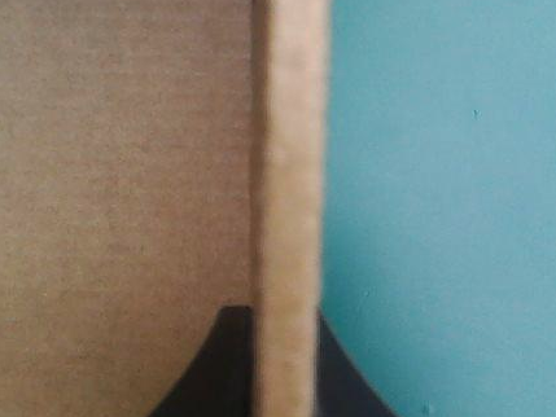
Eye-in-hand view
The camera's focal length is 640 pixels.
1. between the point at (x=428, y=192) and the point at (x=119, y=310) which is further from camera
point at (x=428, y=192)
2. What distance is there between the point at (x=214, y=391) and the point at (x=119, y=310), in millimetres? Roughly is fine.
61
3. Let me know the depth of the point at (x=463, y=290). Report lengths in millimetres. Roughly is fine.
359
4. The point at (x=49, y=319) further away than the point at (x=220, y=337)?
yes
5. Tell me the distance from the camera to the point at (x=554, y=374). Report lengths in millimetres. Roughly is fine.
343
6. Distance of the point at (x=214, y=391) from the lens, in millimetres? Roughly is fine.
88
7. How long would a straight line from the point at (x=428, y=192) to the point at (x=49, y=319) be, in millimetres? Roughly is fine.
271
